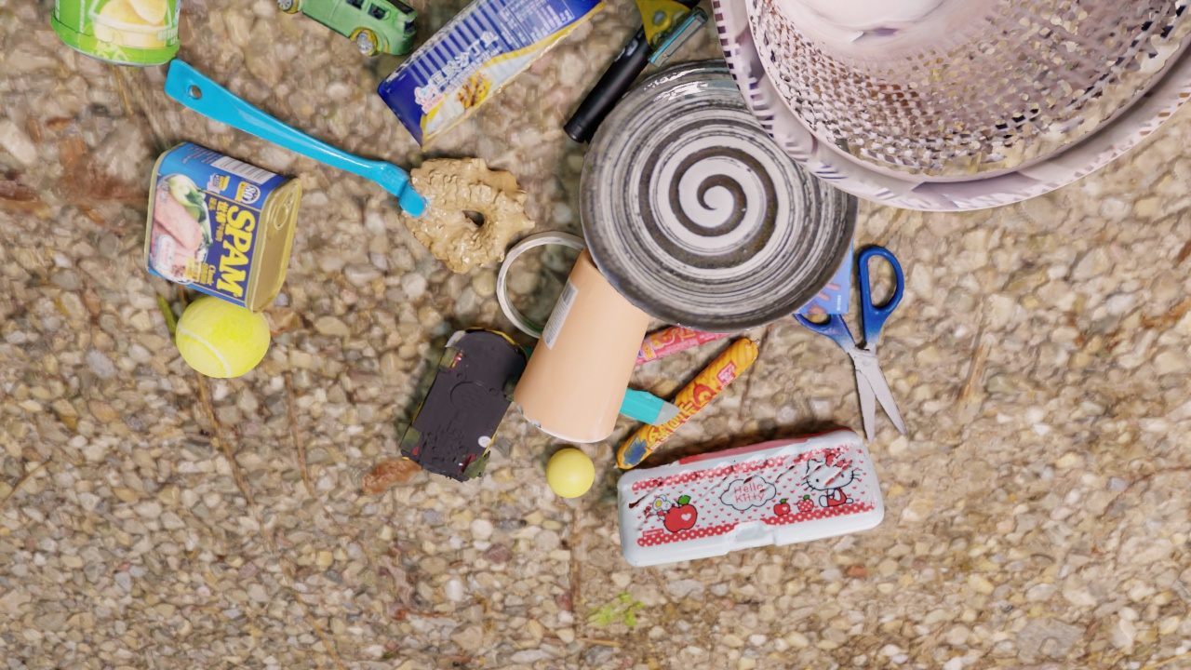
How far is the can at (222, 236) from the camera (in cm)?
60.7
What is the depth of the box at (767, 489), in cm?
67.1
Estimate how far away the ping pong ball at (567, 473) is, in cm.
70.1
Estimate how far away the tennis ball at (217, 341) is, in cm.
64.3
